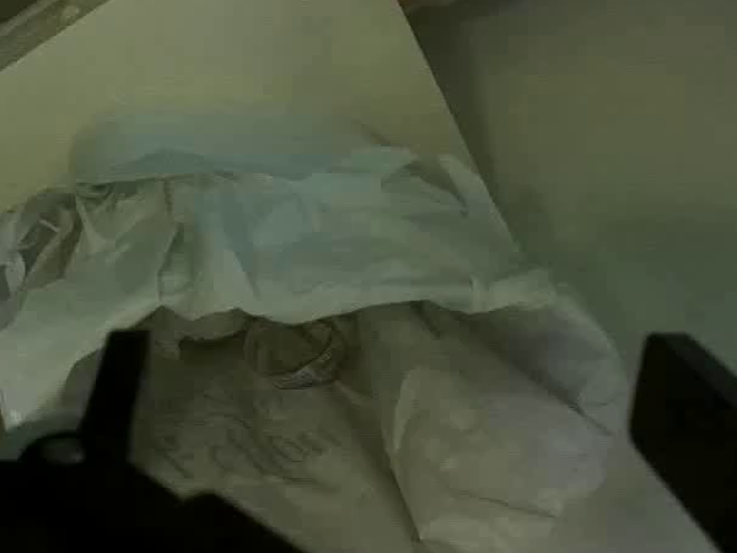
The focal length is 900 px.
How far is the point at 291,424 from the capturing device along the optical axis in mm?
534

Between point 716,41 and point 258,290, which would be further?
point 716,41

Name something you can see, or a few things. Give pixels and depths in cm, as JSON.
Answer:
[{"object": "bag", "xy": [288, 237], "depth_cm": 38.5}]

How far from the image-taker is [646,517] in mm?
453

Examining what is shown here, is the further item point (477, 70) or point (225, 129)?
point (477, 70)

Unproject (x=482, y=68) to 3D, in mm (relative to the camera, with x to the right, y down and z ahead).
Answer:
(107, -203, 904)

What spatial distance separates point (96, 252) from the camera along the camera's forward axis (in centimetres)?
38.2

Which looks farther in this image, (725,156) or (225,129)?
(725,156)

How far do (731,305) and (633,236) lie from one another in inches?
3.67

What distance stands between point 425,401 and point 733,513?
0.36 meters

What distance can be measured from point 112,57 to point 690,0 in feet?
1.74

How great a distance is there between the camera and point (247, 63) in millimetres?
604

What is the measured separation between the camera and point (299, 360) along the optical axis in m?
0.56

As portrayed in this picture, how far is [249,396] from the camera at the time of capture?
0.55m

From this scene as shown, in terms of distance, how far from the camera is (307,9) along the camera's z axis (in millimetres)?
598

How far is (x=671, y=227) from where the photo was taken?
2.125 ft

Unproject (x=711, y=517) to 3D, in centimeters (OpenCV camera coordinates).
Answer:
(5.0, 3.6, 14.6)

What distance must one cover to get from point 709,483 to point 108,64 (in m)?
0.51
